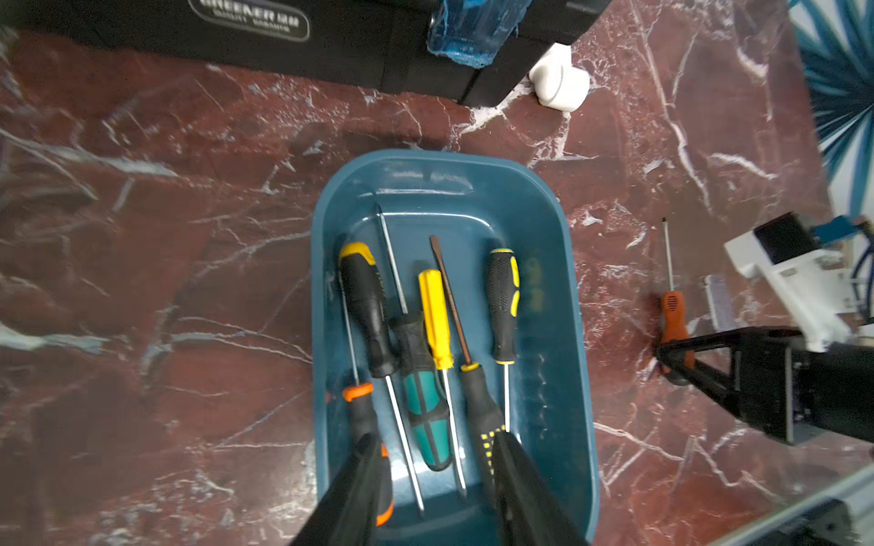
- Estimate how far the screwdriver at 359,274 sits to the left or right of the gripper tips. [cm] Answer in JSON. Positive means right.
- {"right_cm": -5.0}
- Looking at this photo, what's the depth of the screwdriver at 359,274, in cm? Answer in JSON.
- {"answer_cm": 20.0}
